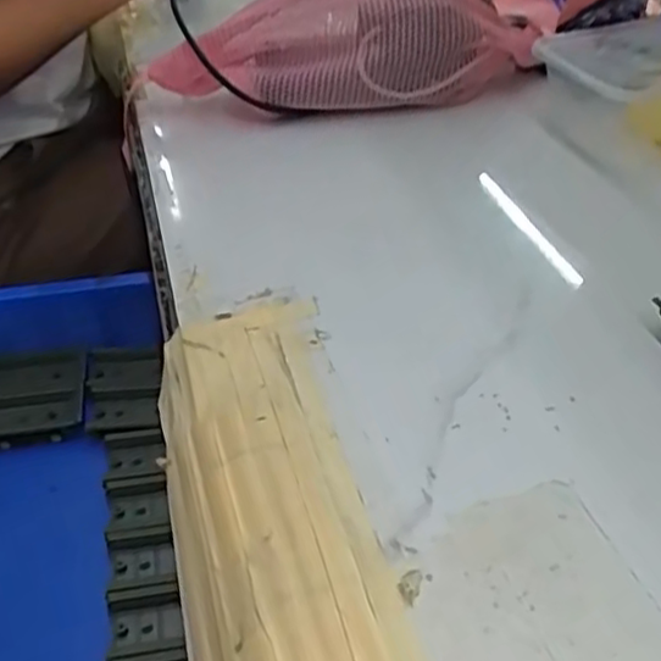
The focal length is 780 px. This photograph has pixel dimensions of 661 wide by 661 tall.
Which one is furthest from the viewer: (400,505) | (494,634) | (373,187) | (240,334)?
(373,187)

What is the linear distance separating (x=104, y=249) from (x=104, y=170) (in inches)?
4.25

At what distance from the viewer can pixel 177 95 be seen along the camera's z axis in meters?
0.62

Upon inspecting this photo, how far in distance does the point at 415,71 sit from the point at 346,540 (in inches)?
15.76

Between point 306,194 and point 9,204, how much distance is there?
33.0 cm

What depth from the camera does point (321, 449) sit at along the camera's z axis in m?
0.34

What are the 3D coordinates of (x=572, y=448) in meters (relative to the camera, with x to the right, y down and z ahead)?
(0.107, 0.052, 0.344)

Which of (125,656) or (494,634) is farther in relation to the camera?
(125,656)

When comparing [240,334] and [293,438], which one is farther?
[240,334]

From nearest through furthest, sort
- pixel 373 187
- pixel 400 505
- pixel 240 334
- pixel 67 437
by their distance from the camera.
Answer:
pixel 400 505 < pixel 240 334 < pixel 67 437 < pixel 373 187

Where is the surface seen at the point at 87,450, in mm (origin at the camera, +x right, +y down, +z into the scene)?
(-178, 88, 567)

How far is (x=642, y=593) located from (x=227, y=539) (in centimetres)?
15.8

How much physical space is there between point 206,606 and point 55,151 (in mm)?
616

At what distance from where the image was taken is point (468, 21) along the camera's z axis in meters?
0.57

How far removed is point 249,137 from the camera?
1.982 ft

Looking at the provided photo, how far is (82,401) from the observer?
0.59m

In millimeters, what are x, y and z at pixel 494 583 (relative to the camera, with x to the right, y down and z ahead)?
(62, 95, 293)

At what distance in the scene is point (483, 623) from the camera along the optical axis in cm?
28.1

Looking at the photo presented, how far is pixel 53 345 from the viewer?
627 millimetres

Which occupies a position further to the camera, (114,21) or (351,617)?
(114,21)

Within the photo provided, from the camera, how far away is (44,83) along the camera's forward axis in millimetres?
748

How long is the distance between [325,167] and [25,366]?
0.950ft

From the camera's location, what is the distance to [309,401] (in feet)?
1.20
